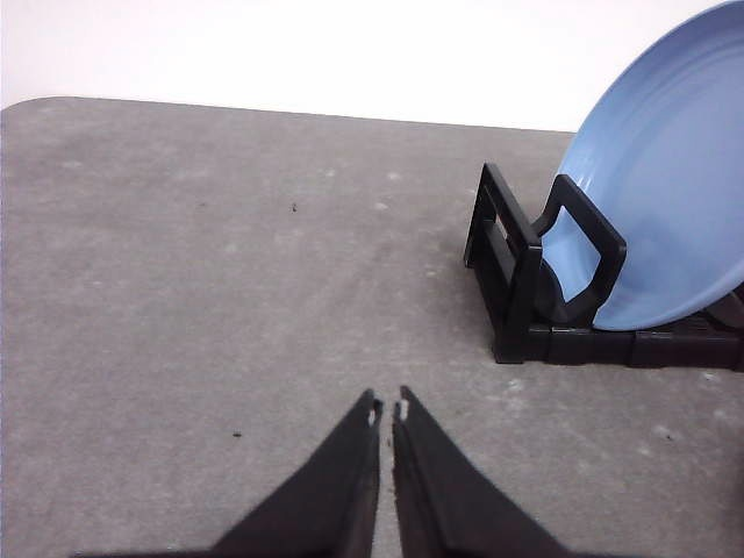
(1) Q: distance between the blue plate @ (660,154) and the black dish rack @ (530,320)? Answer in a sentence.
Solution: I'd say 0.150 m.
